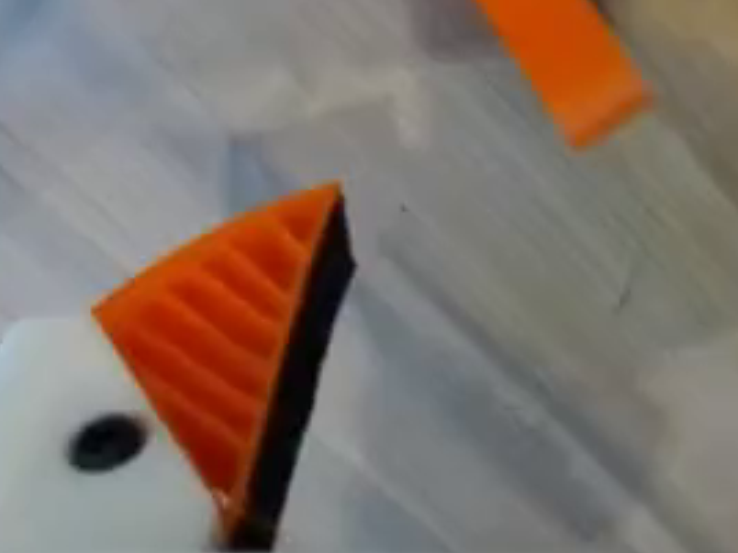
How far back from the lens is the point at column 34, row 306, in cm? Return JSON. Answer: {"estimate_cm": 30.8}
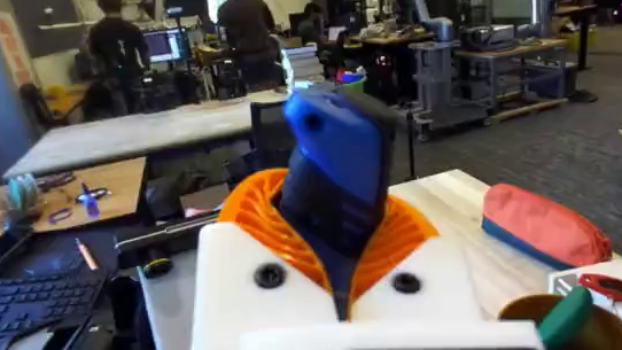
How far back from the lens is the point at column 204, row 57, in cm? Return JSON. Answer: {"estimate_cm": 386.2}
